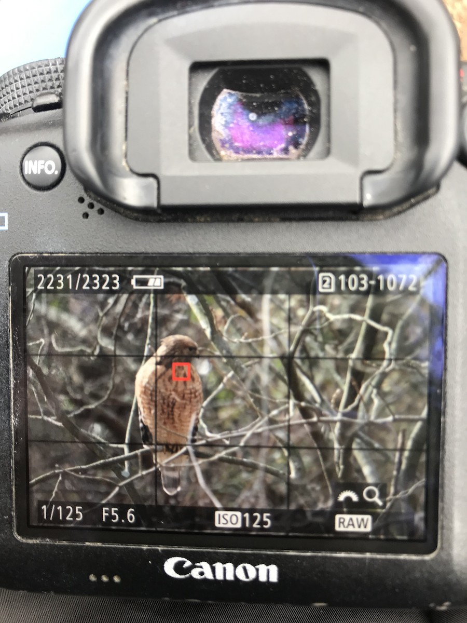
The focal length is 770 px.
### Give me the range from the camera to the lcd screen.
120 mm

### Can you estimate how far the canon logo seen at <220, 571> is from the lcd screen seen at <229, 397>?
28 mm

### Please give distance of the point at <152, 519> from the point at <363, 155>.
65 mm

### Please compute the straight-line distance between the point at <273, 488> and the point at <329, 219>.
43 mm

